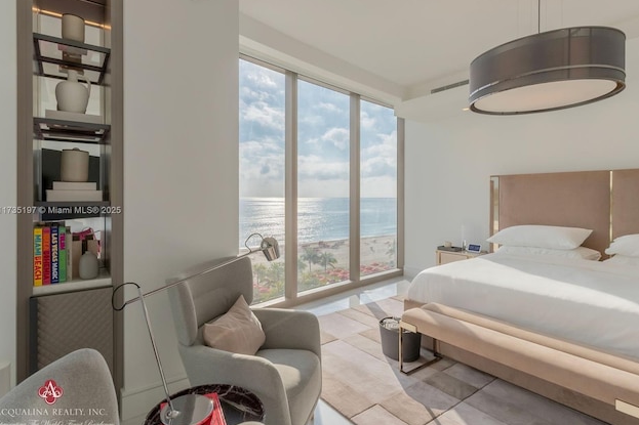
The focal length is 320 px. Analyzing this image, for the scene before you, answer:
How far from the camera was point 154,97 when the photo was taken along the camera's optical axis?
1.88m

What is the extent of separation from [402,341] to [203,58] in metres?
2.40

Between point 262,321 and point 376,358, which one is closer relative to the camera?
point 262,321

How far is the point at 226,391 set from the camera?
1.33m

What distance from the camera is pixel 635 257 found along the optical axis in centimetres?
273

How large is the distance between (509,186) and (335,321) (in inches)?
103

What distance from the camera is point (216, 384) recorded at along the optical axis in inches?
54.7

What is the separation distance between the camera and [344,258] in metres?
4.47

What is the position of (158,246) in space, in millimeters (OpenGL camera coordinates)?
(-955, -200, -1909)

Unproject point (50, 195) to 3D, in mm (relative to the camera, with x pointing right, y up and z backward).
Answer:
(-1392, 91, -1663)

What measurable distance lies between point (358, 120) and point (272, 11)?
196 centimetres

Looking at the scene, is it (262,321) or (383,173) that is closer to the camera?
(262,321)

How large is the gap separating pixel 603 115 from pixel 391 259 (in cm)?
310

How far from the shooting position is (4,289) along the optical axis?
1.52 m

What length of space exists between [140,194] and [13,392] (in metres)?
1.22

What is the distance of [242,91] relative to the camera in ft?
11.0

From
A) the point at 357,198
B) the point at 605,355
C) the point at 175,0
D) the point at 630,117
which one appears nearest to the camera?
the point at 605,355

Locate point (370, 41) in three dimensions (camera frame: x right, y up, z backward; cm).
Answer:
(55, 183, -344)

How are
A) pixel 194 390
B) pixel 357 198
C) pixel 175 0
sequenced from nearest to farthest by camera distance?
pixel 194 390
pixel 175 0
pixel 357 198

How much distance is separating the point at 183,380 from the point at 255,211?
5.99ft

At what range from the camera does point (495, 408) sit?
191 cm

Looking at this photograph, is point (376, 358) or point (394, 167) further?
point (394, 167)

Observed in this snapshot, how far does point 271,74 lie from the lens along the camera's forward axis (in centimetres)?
360
